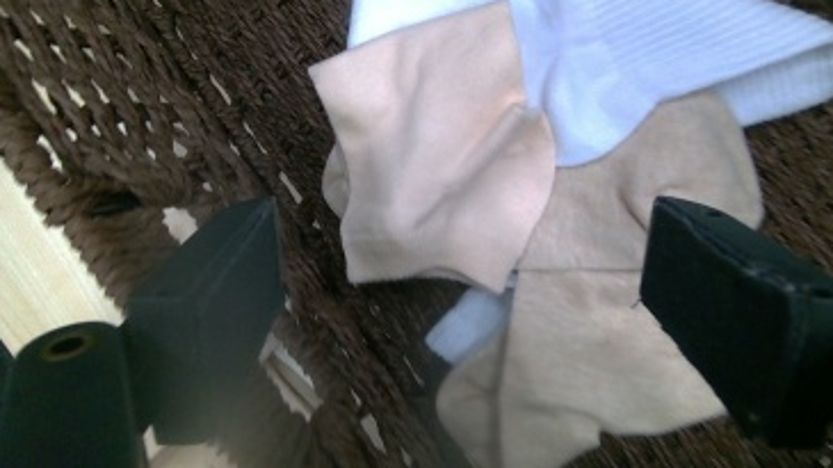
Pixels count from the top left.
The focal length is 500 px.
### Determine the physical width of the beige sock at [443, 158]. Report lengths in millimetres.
It measures about 94 millimetres.

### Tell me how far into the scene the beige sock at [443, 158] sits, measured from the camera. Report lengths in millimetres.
I'd say 177 millimetres.

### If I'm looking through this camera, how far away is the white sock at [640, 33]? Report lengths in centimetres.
18.3 centimetres, roughly.

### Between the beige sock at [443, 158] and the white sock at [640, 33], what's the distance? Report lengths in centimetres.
Around 8.7 centimetres, point to point.

